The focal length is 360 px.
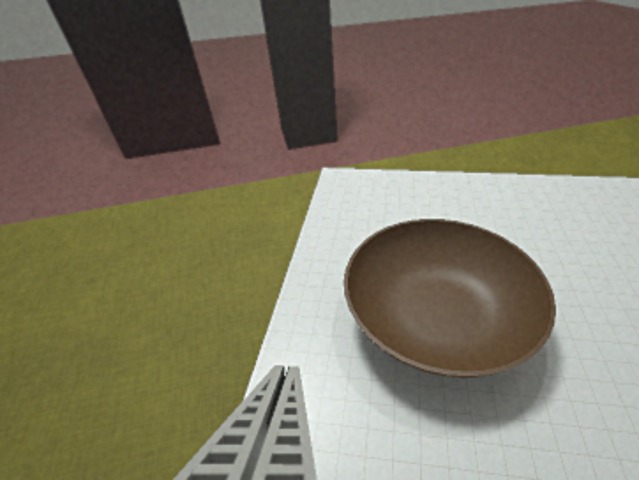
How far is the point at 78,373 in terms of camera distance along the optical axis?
10.86 inches

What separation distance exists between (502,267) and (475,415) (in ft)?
0.40

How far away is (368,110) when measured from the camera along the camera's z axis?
2276mm

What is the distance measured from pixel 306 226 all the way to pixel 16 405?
0.26m

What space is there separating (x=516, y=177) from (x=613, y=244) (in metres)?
0.13

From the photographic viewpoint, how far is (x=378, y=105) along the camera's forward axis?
2329 mm

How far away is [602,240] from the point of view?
32.6cm

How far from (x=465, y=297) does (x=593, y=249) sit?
146mm

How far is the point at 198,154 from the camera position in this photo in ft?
6.51

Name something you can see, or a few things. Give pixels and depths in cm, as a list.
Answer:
- bowl (449, 297): 28.9 cm

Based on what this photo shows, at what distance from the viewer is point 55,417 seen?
252 mm

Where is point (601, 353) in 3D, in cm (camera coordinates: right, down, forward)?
(20.3, 8.2, 24.3)

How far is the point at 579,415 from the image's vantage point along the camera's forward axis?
214 mm

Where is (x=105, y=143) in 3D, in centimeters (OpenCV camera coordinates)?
(-122.8, -55.7, 217.3)

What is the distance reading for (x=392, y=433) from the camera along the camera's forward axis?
0.22 metres
